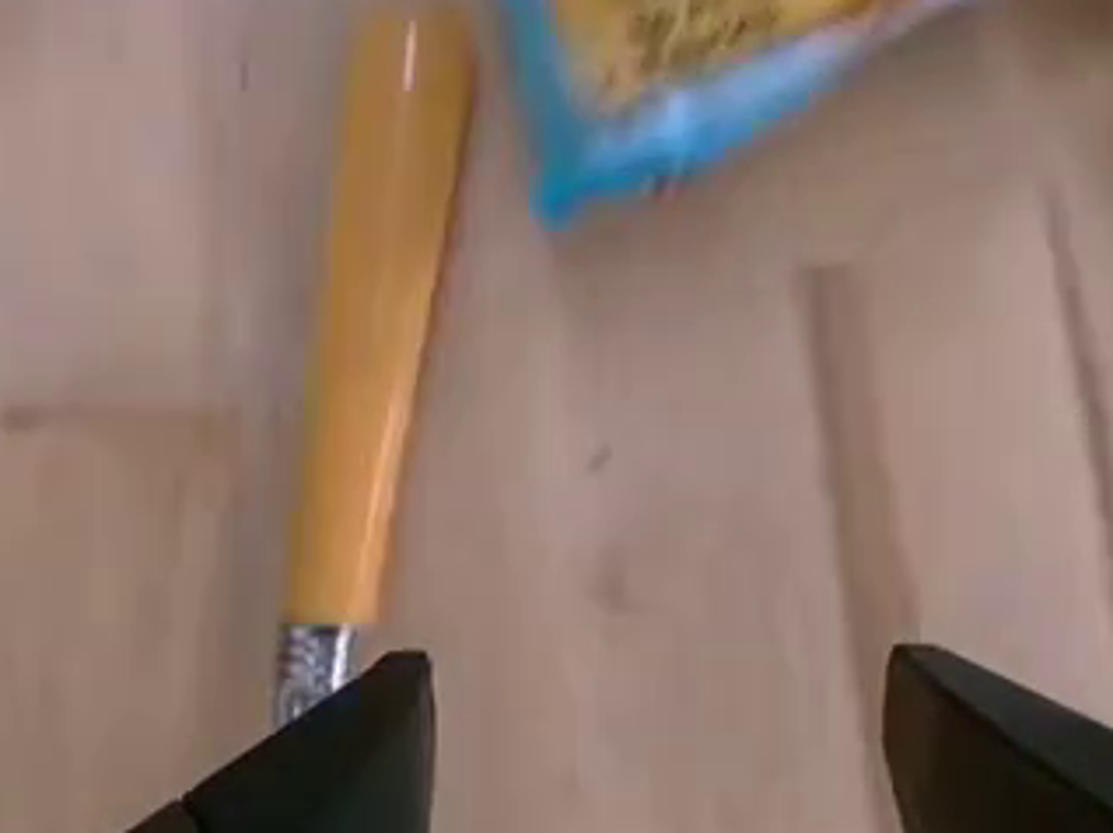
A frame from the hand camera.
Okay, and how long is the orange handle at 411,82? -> 9.4 centimeters
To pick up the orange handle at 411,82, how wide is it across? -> 1.6 centimeters
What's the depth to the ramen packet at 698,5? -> 13.4 centimeters
